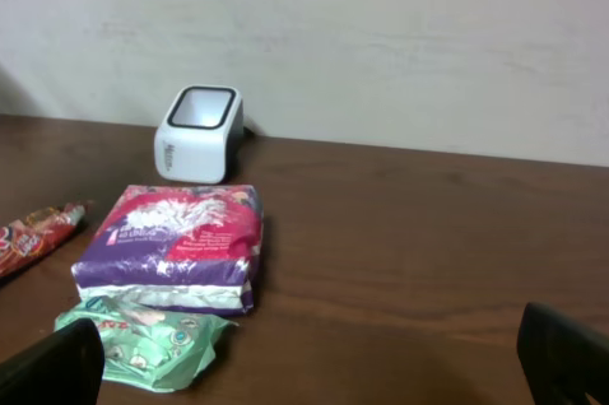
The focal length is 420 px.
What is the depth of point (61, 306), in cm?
32.9
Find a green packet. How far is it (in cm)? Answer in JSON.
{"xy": [158, 341], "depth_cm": 25.4}
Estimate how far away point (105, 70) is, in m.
0.64
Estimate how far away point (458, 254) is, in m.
0.40
